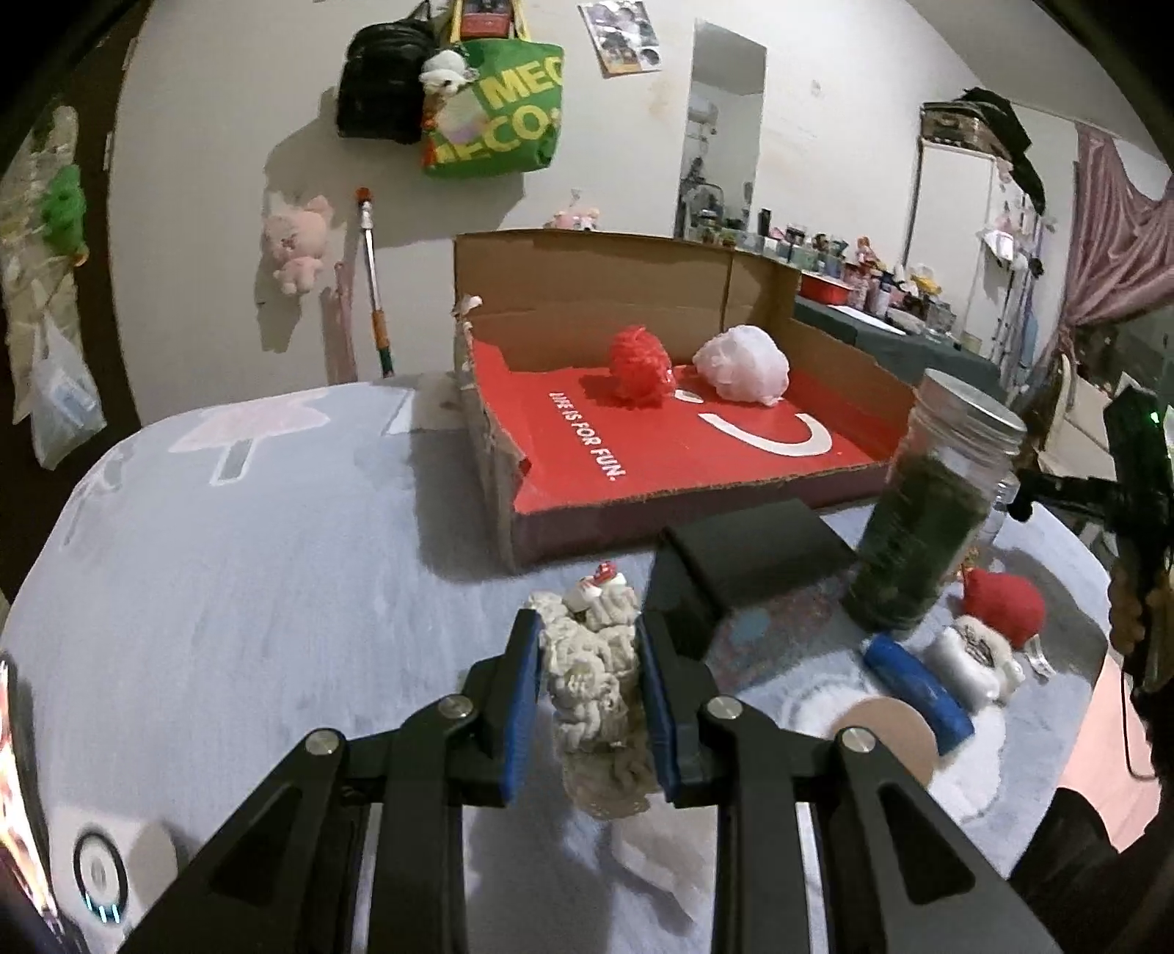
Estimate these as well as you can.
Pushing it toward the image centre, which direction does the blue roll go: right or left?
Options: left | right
left
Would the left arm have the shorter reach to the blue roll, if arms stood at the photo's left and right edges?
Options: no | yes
no
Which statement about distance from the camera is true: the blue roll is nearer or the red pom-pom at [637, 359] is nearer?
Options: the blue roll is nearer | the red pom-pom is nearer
the blue roll is nearer
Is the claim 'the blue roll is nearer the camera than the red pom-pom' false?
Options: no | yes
no
